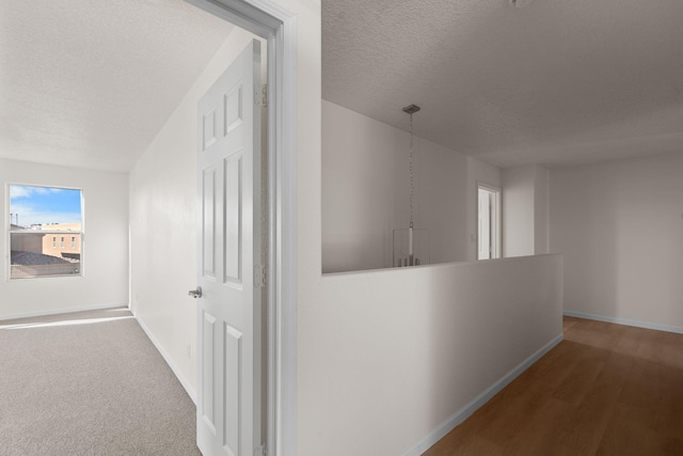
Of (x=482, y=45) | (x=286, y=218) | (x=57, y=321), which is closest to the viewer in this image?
(x=286, y=218)

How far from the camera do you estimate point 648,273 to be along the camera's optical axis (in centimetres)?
476

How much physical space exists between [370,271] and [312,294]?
0.42 metres

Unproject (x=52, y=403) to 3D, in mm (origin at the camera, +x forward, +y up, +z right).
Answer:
(2547, -1336, -2204)

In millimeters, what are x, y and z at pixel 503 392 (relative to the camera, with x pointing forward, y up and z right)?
(2693, -1327, 1305)

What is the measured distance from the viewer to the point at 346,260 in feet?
10.5

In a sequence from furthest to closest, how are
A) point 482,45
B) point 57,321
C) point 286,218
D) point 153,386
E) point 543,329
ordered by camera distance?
point 57,321 → point 543,329 → point 153,386 → point 482,45 → point 286,218

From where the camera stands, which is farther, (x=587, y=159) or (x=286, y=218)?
(x=587, y=159)

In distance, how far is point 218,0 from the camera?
3.92 ft

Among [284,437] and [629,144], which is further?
[629,144]

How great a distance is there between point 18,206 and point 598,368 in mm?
8013

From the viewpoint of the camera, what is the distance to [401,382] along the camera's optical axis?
1.85 metres

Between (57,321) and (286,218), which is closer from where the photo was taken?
(286,218)

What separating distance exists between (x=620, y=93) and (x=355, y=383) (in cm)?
309

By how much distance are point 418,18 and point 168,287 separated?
3.05 meters

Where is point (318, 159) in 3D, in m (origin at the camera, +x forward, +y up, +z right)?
(1.44, 0.29, -0.10)

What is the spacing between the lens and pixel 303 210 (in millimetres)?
1379

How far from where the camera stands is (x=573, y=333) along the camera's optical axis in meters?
4.39

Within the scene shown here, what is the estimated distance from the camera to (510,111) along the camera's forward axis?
10.4 feet

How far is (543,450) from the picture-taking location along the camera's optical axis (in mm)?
1998

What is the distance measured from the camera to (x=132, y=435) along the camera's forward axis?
2148 mm

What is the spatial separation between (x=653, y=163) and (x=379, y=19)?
199 inches

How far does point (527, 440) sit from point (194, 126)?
316 centimetres
